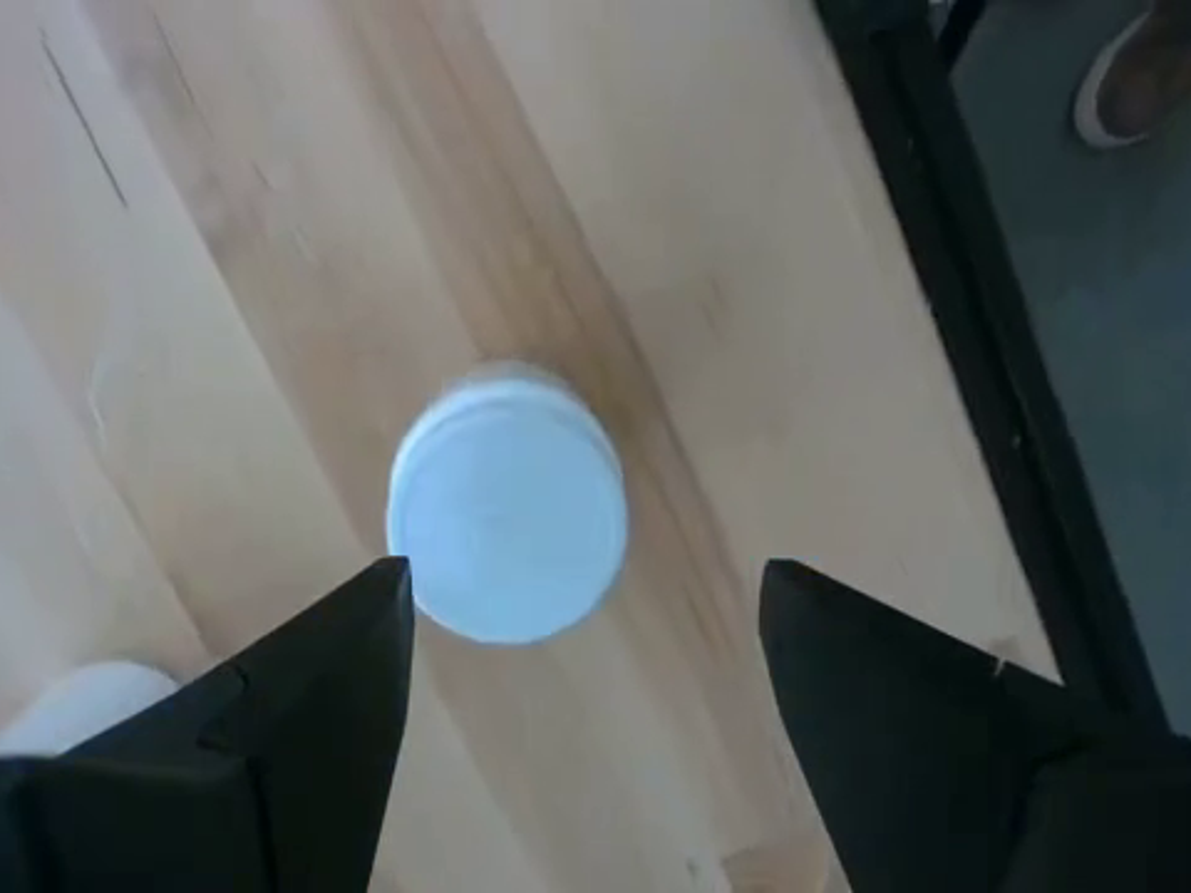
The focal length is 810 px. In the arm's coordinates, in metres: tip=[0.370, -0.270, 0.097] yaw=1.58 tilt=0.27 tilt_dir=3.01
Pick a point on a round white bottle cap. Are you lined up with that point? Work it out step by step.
Round white bottle cap: pixel (507, 499)
Spot straight below the gripper: (585, 579)
Gap right in the picture ≈ -0.011 m
Gap up in the picture ≈ 0.012 m
Picture right, in the arm's axes = (cos(yaw), sin(yaw)) = (cos(1.58), sin(1.58)) = (-0.009, 1.000)
Picture up, in the arm's axes = (-sin(yaw), cos(yaw)) = (-1.000, -0.009)
Move = gap right × picture right + gap up × picture up = -0.011 × (-0.009, 1.000) + 0.012 × (-1.000, -0.009) = (-0.012, -0.011) m
Target = tip + move = (0.370, -0.270) + (-0.012, -0.011) = (0.358, -0.281) m
Length of the move = √((-0.012)² + (-0.011)²) = 0.016 m
Lined up (within 0.02 m)? 0.016 < 0.02, so yes
